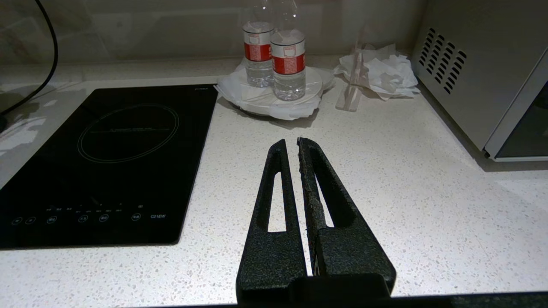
The distance from the camera to point (250, 88) is 58.8 cm.
Between point (104, 287) and point (412, 166), the more distant from the lens is point (412, 166).
From the lens, point (518, 74) is about 37.2 cm away.
The scene depth at point (85, 140) is 52.2 cm.
In camera coordinates, point (49, 31) has a depth of 64.4 cm.
Measured point to point, point (443, 68) and point (85, 140) are 69.1 cm apart.
Along the camera's viewing axis, point (443, 68) is 52.5 cm out.
